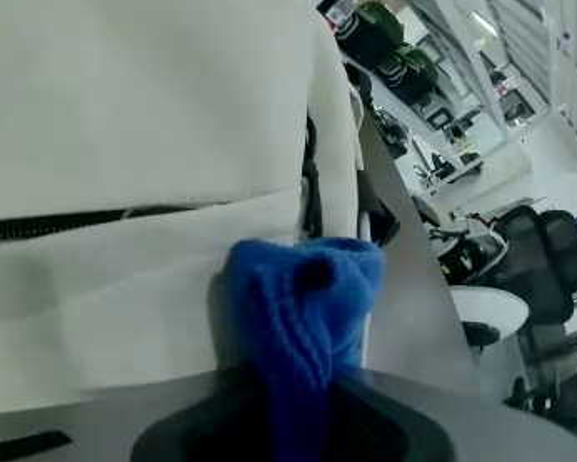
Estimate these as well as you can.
(1) Check if the cloth located at <297, 302> is closer to camera than the spot at <462, 382>. (yes/no)
Solution: yes
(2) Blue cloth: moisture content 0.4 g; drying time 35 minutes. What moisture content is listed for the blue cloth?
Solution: The listed moisture content is 0.4 g.
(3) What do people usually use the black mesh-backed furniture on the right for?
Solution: It is a chair, normally used for sitting on, often at a desk.
(4) How far does the camera sit from the spot at <437, 117>? Give it in centimetres.
Solution: 128.8
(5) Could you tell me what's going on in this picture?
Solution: A gripper at the bottom of the view is at a fuzzy blue cloth, right beside a large off-white fabric item with a dark zipper. They are on a grey surface. Behind them is a tilted view of a bright room with chairs, dark bags and assorted equipment.
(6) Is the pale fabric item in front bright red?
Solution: No, it is off-white.
(7) How far is the spot at <394, 339> from where the picture was taken? Give it in centimetres.
Solution: 25.5
(8) How far into the scene is the spot at <404, 85>, counting from the camera? Give it in centimetres.
Solution: 107.0
